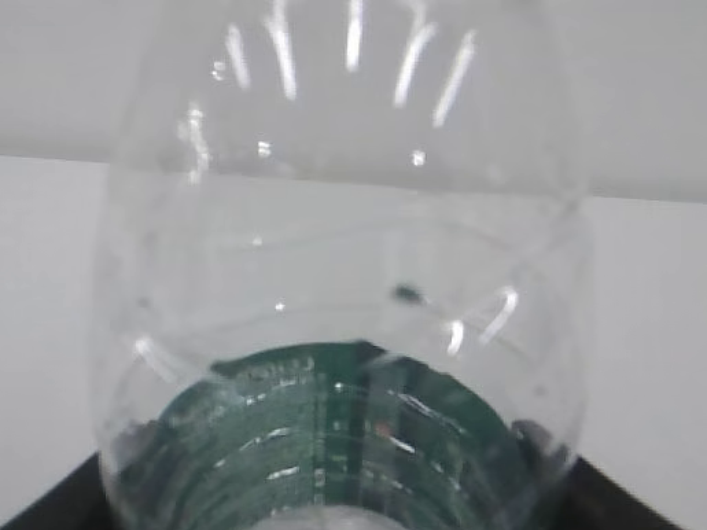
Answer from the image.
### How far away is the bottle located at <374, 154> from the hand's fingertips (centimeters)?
26.2 cm

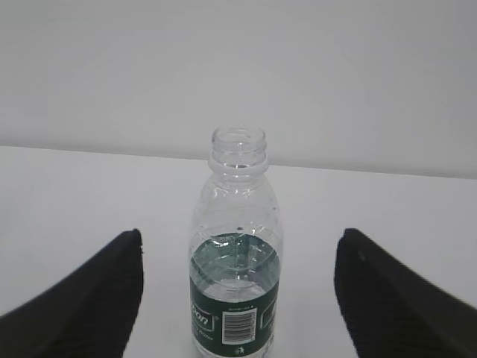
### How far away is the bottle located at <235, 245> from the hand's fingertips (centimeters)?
9.1 cm

